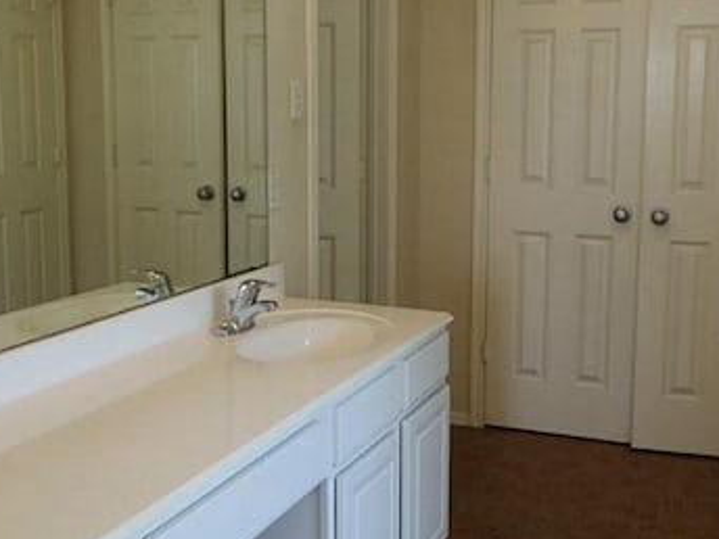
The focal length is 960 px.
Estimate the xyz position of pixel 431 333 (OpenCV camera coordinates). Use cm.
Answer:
(18, 16, 242)

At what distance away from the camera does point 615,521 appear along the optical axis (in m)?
3.06

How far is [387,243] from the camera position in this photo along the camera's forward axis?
11.7 ft

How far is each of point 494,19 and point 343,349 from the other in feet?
5.92

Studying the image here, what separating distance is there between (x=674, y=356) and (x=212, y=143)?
2.06 metres

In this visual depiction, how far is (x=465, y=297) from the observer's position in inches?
153

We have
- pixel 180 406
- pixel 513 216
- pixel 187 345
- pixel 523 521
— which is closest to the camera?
pixel 180 406

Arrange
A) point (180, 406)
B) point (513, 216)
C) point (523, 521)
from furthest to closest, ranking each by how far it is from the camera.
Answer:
point (513, 216) → point (523, 521) → point (180, 406)

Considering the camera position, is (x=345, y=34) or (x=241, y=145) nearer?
(x=241, y=145)

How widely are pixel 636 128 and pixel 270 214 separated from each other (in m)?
1.57

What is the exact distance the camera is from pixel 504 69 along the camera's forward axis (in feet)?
12.0

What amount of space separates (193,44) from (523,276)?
1.90 m

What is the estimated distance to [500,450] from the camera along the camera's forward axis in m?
3.69

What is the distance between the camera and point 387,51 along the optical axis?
3.45 m

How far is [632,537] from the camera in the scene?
294 cm

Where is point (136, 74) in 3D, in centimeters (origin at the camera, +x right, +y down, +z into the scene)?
(-49, -43, 214)

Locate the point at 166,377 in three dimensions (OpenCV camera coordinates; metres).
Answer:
(-0.40, 0.22, 1.99)

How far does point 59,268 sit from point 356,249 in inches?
67.0

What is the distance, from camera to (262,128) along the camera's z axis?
2.58m

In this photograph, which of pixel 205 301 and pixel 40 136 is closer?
pixel 40 136

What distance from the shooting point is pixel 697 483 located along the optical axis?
3.36 meters

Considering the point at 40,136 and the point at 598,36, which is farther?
the point at 598,36

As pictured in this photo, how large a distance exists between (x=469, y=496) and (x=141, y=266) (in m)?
1.58
